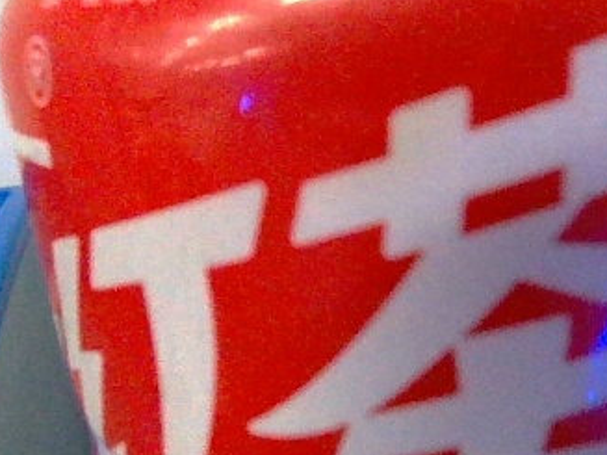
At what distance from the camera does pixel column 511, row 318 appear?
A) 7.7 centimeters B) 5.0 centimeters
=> A) 7.7 centimeters
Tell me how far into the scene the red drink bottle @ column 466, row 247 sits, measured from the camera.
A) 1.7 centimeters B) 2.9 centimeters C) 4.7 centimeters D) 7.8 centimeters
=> D) 7.8 centimeters
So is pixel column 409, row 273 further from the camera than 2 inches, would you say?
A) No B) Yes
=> B) Yes
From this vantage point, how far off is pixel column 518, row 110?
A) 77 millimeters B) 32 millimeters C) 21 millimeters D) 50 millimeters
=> A) 77 millimeters
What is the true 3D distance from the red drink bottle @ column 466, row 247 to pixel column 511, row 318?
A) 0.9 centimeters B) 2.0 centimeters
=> A) 0.9 centimeters
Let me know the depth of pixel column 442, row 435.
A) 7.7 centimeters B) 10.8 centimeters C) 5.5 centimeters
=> A) 7.7 centimeters
